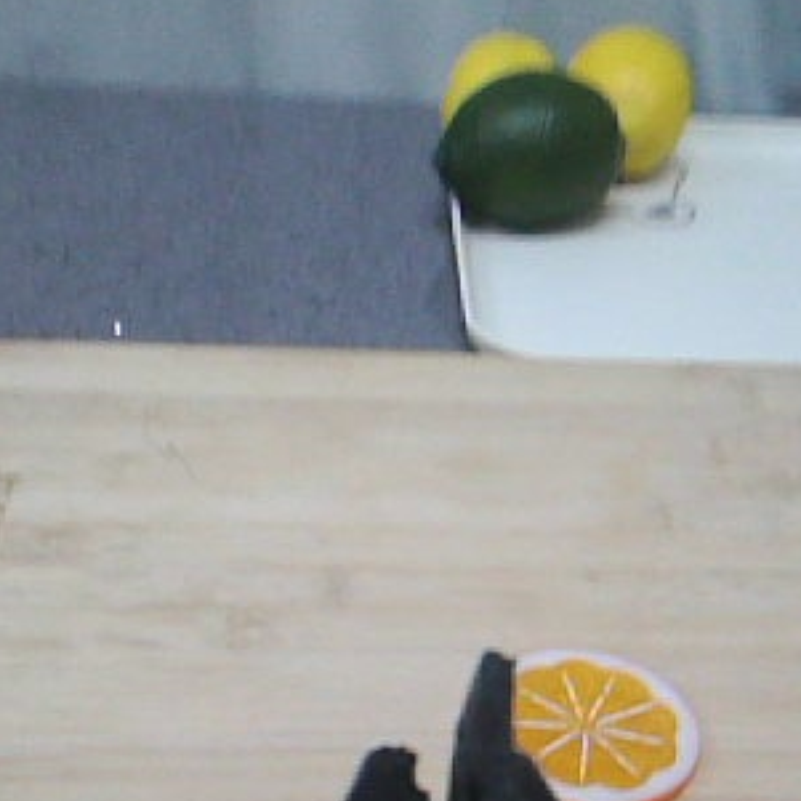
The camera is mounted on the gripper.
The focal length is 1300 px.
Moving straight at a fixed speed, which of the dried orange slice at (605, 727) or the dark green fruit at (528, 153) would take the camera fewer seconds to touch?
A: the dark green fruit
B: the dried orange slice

B

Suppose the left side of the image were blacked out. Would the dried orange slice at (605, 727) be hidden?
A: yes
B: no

B

